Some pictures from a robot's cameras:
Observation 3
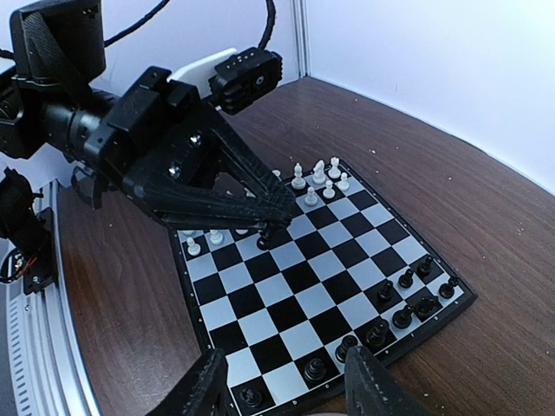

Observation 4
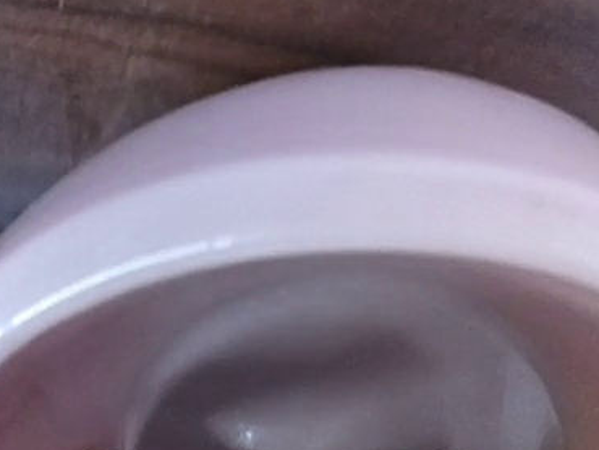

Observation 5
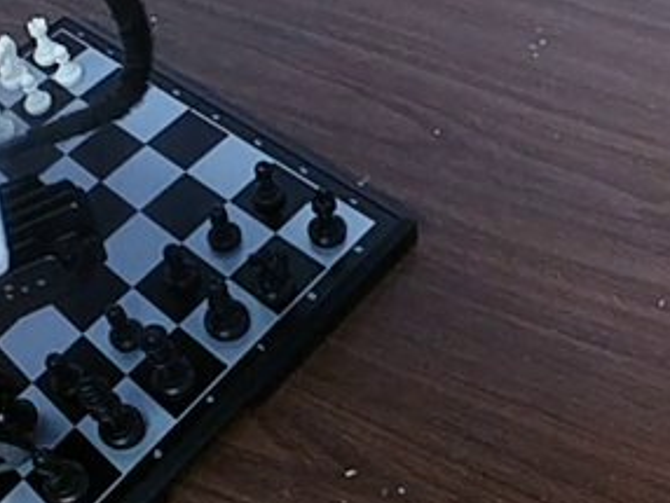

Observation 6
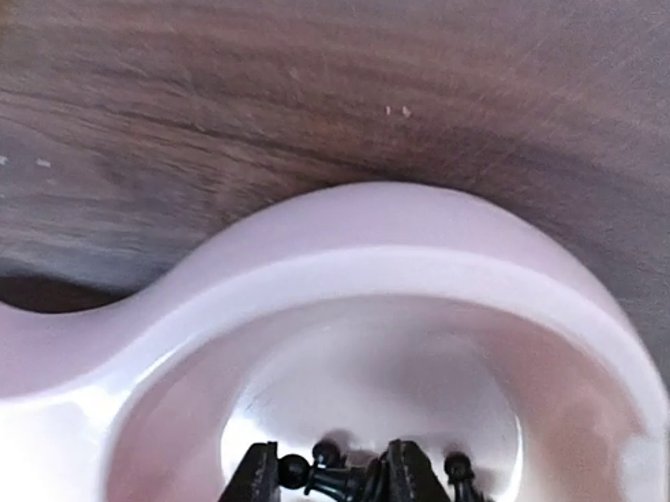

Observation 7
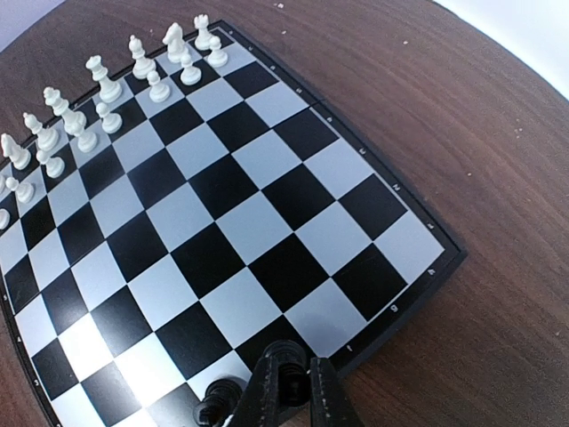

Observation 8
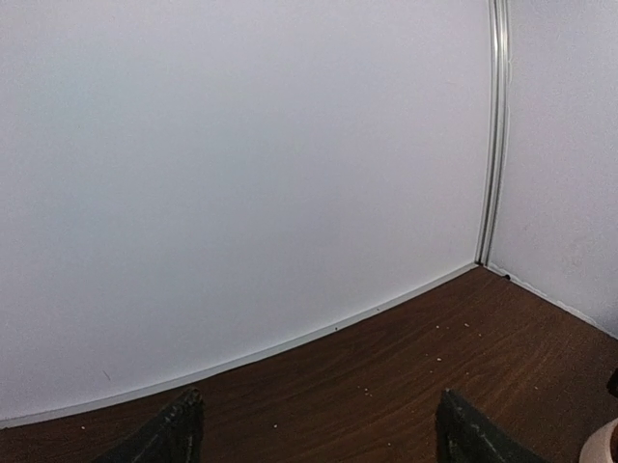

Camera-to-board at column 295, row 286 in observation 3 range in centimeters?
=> 30.0 cm
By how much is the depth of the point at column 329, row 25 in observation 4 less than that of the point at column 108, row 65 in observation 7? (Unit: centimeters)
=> 14.9 cm
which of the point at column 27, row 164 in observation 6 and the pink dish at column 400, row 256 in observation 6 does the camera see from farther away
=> the point at column 27, row 164 in observation 6
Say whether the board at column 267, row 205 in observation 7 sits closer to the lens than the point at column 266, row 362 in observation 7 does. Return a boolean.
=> false
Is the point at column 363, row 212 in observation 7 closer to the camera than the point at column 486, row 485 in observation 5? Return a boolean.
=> true
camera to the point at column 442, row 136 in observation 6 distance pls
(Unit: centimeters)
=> 12.4 cm
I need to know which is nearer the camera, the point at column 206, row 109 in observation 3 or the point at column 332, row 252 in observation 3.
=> the point at column 206, row 109 in observation 3
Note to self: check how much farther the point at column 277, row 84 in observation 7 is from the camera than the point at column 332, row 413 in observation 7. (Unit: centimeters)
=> 14.5 cm
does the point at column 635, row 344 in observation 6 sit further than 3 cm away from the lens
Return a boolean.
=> true
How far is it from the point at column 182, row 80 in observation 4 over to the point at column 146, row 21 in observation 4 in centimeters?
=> 1.3 cm
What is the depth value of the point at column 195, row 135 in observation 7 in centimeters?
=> 18.8 cm
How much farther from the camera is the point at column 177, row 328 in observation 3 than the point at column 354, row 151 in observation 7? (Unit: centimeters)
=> 10.4 cm
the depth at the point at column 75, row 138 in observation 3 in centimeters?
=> 15.9 cm
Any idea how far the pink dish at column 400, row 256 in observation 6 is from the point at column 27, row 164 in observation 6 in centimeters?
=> 12.9 cm
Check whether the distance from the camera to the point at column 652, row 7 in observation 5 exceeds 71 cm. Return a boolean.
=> false
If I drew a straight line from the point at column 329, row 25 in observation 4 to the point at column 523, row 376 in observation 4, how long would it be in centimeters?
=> 7.1 cm
